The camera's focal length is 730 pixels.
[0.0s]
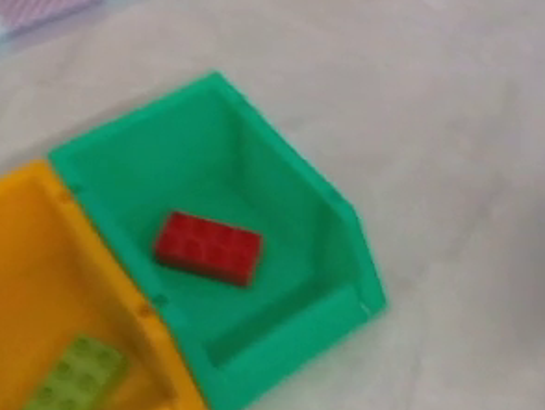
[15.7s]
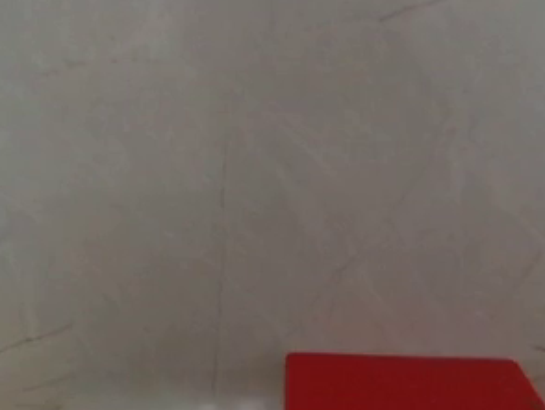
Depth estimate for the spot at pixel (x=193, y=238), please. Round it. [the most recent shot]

0.10 m

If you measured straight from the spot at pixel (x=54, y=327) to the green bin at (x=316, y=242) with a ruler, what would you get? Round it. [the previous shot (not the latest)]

0.17 m

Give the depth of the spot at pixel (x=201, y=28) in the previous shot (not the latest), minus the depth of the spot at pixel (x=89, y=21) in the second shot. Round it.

0.52 m

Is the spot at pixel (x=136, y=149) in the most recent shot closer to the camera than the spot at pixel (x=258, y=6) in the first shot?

yes

